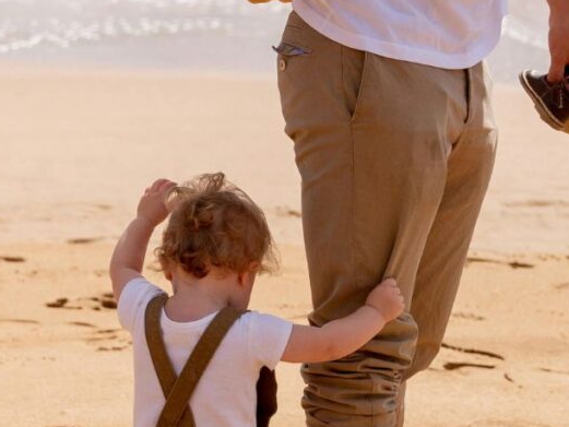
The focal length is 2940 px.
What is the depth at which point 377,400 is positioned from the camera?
188 inches

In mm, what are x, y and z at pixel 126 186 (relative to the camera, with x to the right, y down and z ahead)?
(-672, -116, 12475)

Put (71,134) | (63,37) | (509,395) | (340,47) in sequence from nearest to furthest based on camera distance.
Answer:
(340,47), (509,395), (71,134), (63,37)

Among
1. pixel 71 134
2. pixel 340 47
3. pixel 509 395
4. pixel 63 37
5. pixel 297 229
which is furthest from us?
pixel 63 37

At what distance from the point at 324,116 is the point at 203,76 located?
494 inches

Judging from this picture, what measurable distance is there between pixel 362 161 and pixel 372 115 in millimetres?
92

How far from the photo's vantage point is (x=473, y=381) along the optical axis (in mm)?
8142

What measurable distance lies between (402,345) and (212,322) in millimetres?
371

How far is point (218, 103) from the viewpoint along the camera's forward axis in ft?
51.1

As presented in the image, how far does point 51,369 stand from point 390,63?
12.2ft

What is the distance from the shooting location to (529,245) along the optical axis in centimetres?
1106

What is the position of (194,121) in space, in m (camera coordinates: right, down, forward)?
(-0.45, -0.46, 14.77)

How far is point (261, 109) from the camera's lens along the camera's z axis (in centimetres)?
1533

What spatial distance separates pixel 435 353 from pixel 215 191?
768mm

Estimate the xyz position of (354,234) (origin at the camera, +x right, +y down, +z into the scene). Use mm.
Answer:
(111, 33, 4656)

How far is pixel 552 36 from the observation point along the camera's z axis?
5.49 meters

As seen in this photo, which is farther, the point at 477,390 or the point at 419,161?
the point at 477,390

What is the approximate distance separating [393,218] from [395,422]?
0.72 m

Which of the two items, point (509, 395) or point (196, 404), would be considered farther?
point (509, 395)

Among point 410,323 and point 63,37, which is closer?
point 410,323

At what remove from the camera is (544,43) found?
64.4ft

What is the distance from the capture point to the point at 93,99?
15583mm

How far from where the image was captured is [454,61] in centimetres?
469
